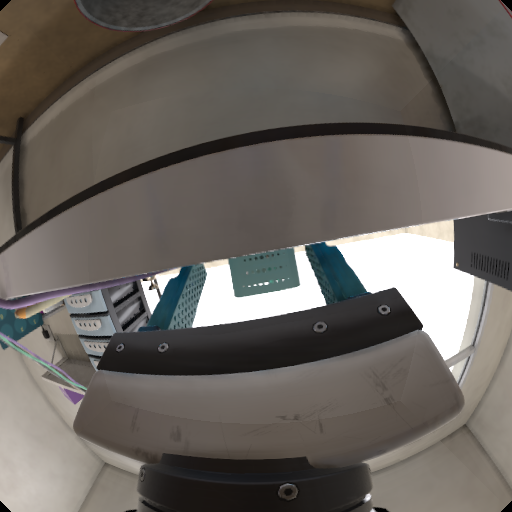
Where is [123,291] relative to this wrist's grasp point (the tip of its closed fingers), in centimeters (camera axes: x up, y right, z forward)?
(-8.0, -28.8, 25.0)

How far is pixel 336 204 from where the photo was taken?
40 mm

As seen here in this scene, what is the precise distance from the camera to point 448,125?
0.398 metres

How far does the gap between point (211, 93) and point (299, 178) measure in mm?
570

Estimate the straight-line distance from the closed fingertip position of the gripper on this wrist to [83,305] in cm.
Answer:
39.3

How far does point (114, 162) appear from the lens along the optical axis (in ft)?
1.533

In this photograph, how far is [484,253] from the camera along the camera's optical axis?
0.719ft

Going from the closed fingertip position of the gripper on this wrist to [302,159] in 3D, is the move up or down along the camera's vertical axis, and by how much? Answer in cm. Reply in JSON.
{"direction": "up", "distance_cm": 1.7}

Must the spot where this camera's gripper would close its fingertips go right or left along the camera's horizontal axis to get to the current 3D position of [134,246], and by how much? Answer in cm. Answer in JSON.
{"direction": "left", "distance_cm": 2.5}

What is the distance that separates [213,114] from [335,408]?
1.866ft

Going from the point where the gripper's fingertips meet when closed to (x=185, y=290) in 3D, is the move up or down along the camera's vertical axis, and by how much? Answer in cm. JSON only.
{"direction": "down", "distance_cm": 2.2}

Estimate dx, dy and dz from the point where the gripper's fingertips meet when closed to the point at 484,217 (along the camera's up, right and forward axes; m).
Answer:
(0.063, 0.391, 0.055)

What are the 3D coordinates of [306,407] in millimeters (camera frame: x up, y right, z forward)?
(-33, 11, 37)

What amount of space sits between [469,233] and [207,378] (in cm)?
46.3

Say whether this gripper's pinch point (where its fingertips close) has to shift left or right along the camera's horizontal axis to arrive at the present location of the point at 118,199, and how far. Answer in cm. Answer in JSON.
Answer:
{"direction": "left", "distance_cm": 2.9}

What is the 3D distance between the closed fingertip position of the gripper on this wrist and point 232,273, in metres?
0.265

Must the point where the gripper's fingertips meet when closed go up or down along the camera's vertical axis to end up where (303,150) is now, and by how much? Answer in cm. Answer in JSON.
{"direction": "up", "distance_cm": 1.9}

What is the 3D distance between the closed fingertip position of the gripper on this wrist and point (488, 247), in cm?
40.4

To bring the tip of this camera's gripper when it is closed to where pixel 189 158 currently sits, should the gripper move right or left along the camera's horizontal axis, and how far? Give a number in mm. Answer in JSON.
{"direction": "left", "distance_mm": 32}

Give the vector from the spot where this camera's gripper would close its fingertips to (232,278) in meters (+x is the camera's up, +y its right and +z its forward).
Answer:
(-0.046, -0.043, 0.262)
